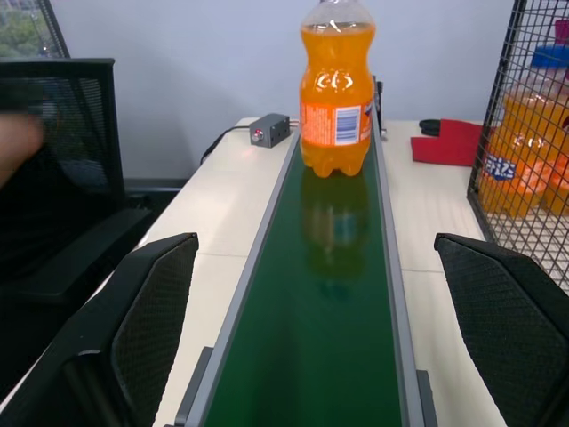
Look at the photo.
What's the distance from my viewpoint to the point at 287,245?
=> 23.6 centimeters.
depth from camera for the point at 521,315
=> 6.6 centimeters.
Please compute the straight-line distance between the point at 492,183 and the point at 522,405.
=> 34.9 centimeters.
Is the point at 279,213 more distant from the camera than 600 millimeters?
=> No.
